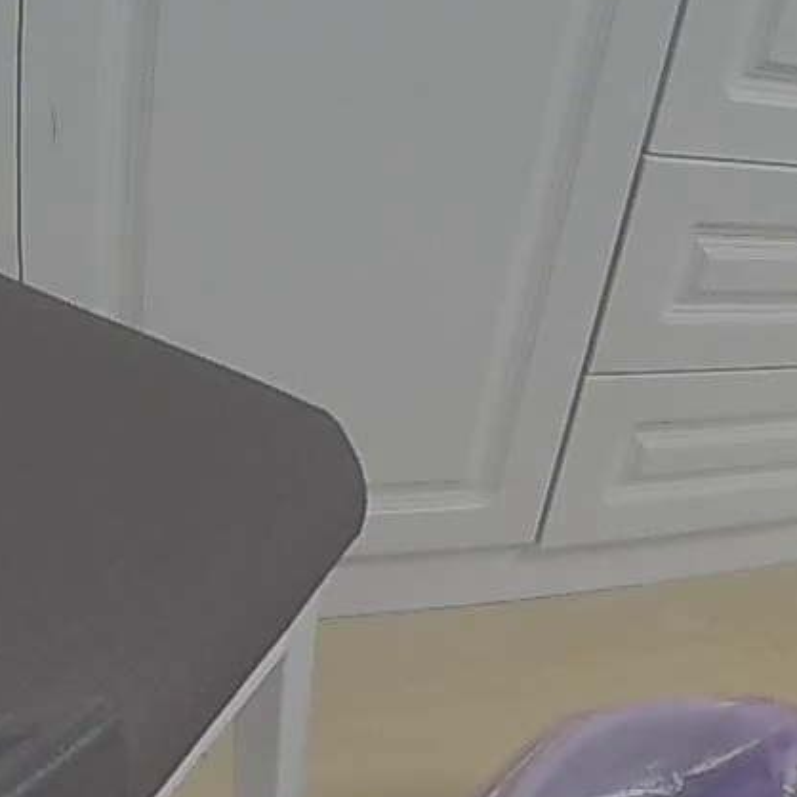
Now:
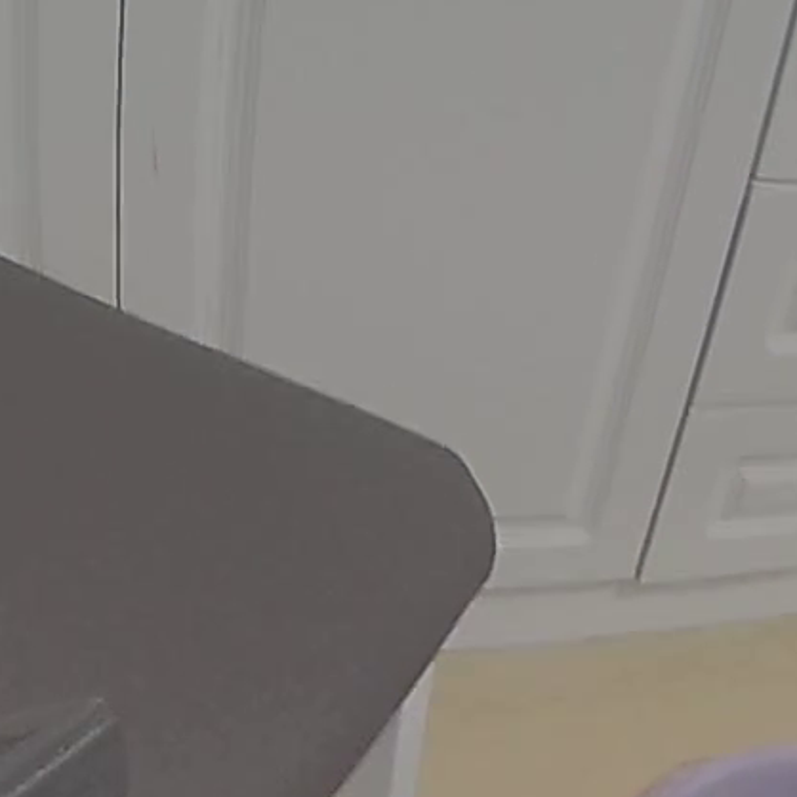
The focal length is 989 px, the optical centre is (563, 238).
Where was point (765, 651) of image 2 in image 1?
[665, 613]
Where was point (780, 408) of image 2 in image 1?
[675, 377]
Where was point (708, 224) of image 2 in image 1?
[600, 197]
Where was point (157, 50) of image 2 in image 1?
[57, 25]
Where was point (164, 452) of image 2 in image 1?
[53, 417]
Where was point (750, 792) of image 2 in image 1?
[631, 745]
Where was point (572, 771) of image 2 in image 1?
[474, 730]
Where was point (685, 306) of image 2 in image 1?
[579, 276]
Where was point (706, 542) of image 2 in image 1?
[604, 507]
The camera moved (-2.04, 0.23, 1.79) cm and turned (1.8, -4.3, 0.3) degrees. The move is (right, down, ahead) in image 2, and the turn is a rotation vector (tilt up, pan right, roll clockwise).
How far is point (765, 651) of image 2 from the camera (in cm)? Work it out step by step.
In image 1: (665, 613)
Lens distortion: too large to triangulate
Estimated depth ≈ 86.7 cm
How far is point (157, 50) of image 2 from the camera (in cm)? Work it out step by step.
In image 1: (57, 25)
Lens distortion: too large to triangulate
Estimated depth ≈ 51.0 cm
